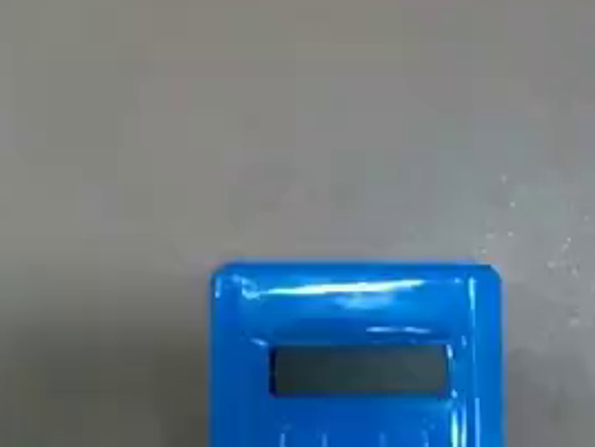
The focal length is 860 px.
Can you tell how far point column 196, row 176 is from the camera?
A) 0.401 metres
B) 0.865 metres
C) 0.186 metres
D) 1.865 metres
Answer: C
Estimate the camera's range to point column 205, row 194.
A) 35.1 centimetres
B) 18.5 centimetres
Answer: B
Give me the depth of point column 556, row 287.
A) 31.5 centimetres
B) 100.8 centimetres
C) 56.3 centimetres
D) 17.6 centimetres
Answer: D
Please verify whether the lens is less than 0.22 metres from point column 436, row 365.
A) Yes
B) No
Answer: A
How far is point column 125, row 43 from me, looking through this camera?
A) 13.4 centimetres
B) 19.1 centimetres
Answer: B
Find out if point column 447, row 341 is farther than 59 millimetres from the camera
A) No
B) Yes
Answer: B
